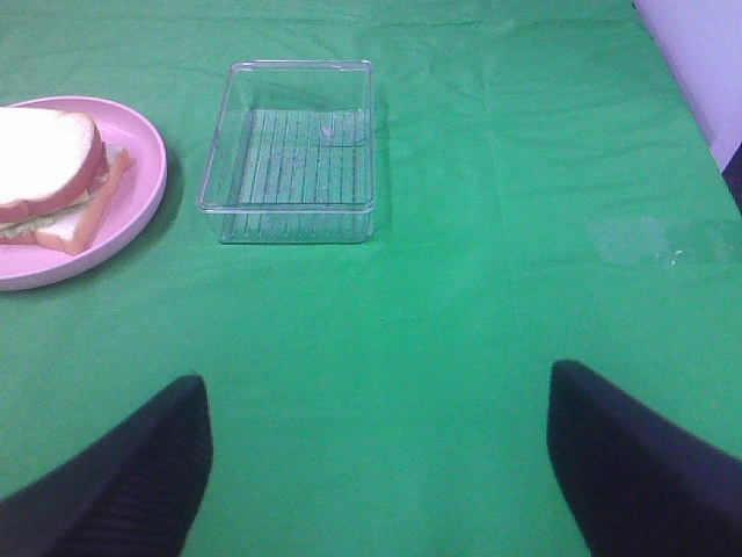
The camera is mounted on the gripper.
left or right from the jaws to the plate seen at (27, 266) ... left
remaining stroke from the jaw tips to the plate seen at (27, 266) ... 30.6 centimeters
